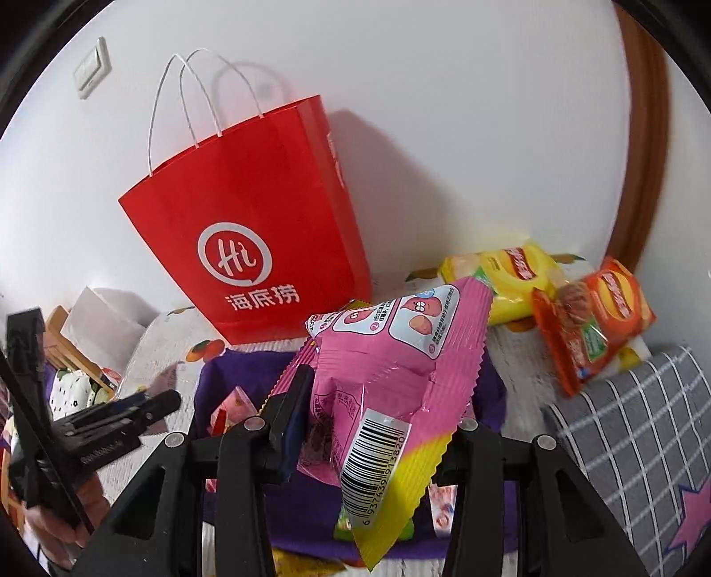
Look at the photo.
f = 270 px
**Question:** does the camera sit more than 0.52 meters from the point at (x=175, y=243)
Options: Yes | No
**Answer:** No

**Question:** How far is the point at (x=536, y=226) from me, looking through this camera?
Options: 0.35 meters | 2.89 meters | 1.43 meters | 0.71 meters
**Answer:** 0.35 meters

**Question:** From this vantage point, how far off is the point at (x=496, y=488)?
Options: 0.03 meters | 0.05 meters
**Answer:** 0.05 meters

**Question:** Find the distance between the point at (x=498, y=223) and the camera.
Options: 0.14 meters | 0.56 meters | 0.35 meters | 0.22 meters
**Answer:** 0.35 meters

**Question:** Could you estimate how far the point at (x=247, y=415) is from the camera?
Options: 0.26 meters | 0.40 meters | 0.17 meters
**Answer:** 0.26 meters

**Question:** camera to the point at (x=515, y=111) distance pls
Options: 0.14 meters | 0.38 meters | 0.24 meters | 0.09 meters
**Answer:** 0.24 meters

**Question:** Let me check the distance from the point at (x=498, y=223) to the point at (x=536, y=226).
Options: 0.04 meters | 0.07 meters | 0.13 meters
**Answer:** 0.07 meters

**Question:** How far is the point at (x=430, y=110) from where the picture was taken?
Options: 0.12 meters | 0.25 meters
**Answer:** 0.25 meters

